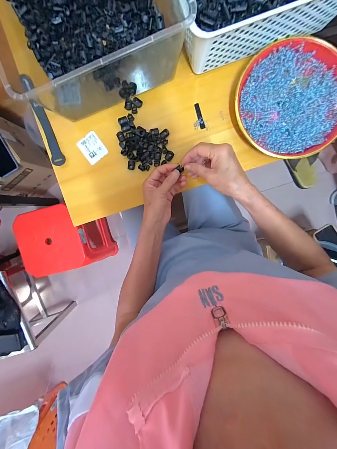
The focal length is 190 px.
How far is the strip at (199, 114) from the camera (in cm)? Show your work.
Endpoints: (194, 104), (202, 129)
True size ≈ 5.7 cm
Size in pixels = √((202 - 194)² + (129 - 104)²) = 26 px
Depth = focal length · true size / size in pixels = 190 · 5.7 / 26 = 41.7 cm
